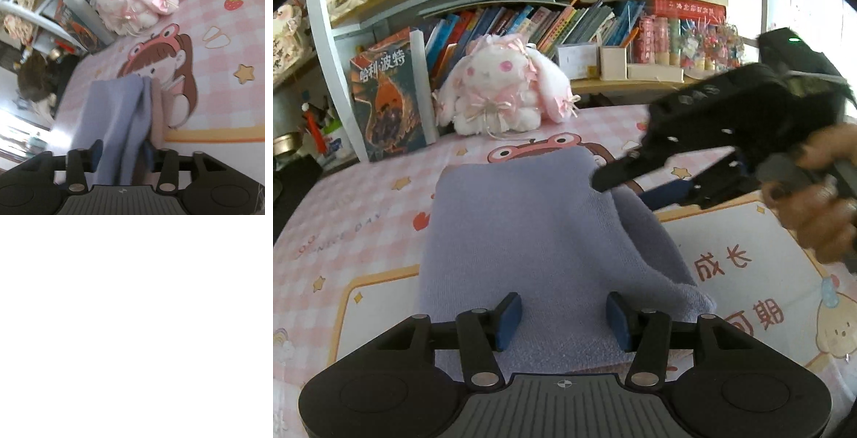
nearer the camera, the point at (61,112) or the point at (211,108)	the point at (211,108)
the point at (95,43) vs the point at (232,24) farther	the point at (95,43)
camera depth of the point at (169,118)	0.20 m
